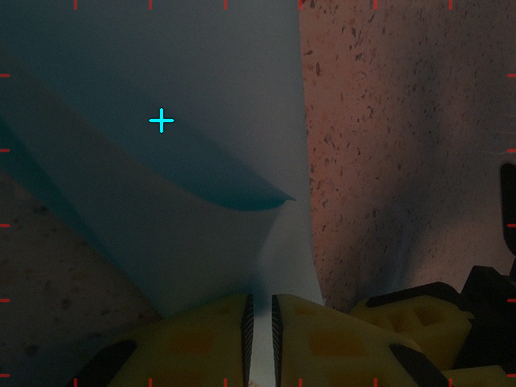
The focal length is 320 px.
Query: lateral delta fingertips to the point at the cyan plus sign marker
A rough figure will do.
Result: 2 centimeters to the left, roughly.
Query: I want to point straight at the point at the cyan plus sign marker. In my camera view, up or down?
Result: Move the hand up.
